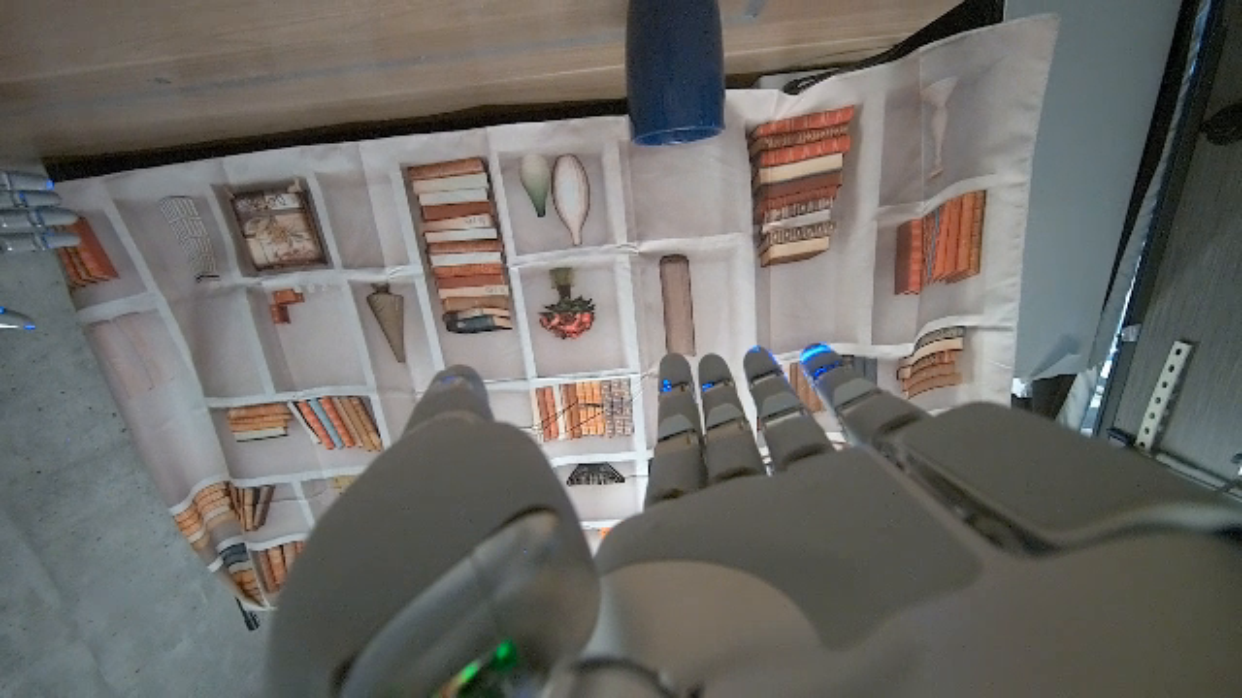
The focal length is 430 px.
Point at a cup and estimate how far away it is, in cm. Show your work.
Location: (678, 72)
Opposite edges: (627, 73), (724, 73)
Span in pixels = 724 - 627 = 97 px
Physical span ≈ 7.8 cm
Distance from the camera = focal length · physical span / span in pixels = 430 · 7.8 / 97 = 34.6 cm
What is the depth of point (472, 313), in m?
0.753
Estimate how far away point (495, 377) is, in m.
0.788
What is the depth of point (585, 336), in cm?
76.5
